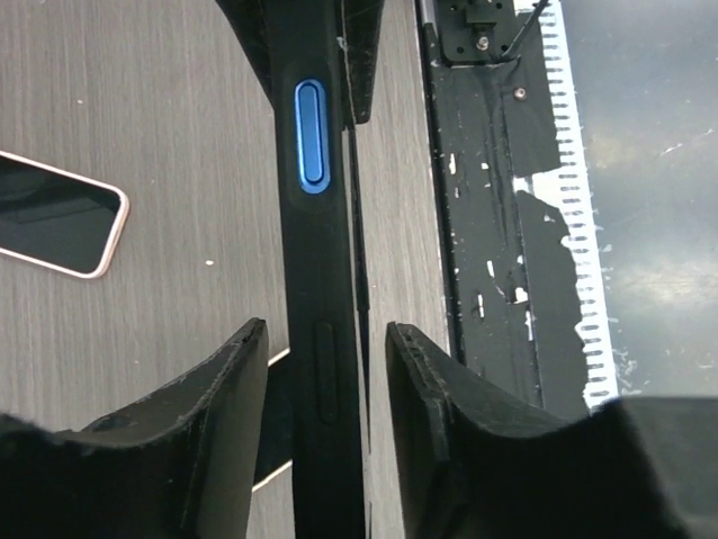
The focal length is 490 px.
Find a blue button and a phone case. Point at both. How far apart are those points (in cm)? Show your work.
Blue button: pixel (312, 134), depth: about 8.1 cm
Phone case: pixel (21, 209), depth: about 38.0 cm
Offset in the image plane: about 24.9 cm
Depth offset = 38.0 - 8.1 = 29.9 cm
Distance = sqrt(offset in the image plane^2 + depth offset^2) = sqrt(24.9^2 + 29.9^2) = 38.9 cm
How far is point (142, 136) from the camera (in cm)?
40.2
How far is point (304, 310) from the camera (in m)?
0.082
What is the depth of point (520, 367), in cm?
40.4
